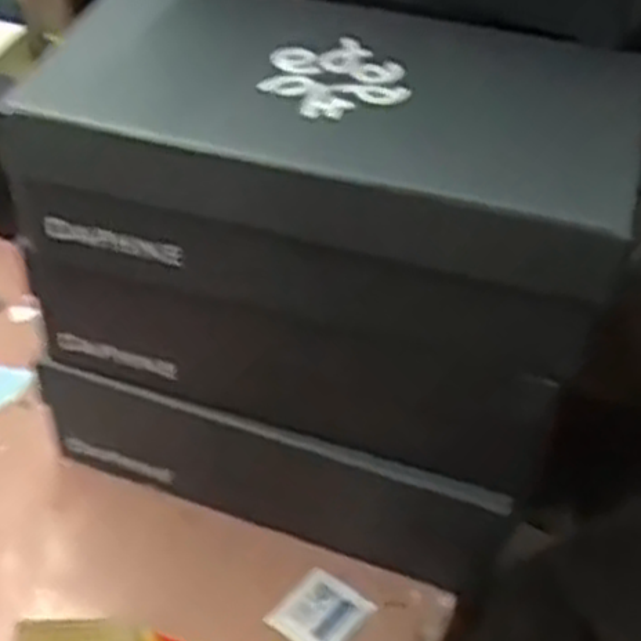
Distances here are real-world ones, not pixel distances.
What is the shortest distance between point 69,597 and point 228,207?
283 millimetres

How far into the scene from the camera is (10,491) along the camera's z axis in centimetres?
68.9

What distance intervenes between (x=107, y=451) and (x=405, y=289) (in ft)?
0.874

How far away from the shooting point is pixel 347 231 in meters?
0.486

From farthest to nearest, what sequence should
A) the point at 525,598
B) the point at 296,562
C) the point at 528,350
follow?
the point at 525,598 > the point at 296,562 > the point at 528,350

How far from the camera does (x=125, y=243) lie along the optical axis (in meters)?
0.540

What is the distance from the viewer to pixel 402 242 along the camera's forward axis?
1.584ft

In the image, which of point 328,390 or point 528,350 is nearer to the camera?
point 528,350

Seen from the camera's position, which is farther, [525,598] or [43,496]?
[525,598]

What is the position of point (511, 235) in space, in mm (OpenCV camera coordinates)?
(82, -36, 460)

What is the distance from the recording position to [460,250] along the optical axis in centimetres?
47.4

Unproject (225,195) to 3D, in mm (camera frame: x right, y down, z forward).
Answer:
(-44, -58, 492)

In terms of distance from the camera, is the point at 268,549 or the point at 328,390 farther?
the point at 268,549

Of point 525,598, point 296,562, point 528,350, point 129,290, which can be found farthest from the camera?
point 525,598

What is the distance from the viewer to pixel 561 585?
3.339 ft

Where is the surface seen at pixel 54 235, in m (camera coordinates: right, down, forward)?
(-0.138, -0.044, 0.545)

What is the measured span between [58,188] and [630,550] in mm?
712

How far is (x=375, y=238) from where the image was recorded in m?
0.485

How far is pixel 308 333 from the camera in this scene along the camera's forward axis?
0.555 metres

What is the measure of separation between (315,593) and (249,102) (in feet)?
0.980

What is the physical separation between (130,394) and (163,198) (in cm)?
17.1

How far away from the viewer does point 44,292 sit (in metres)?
0.591

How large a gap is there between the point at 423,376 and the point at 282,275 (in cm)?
9.1
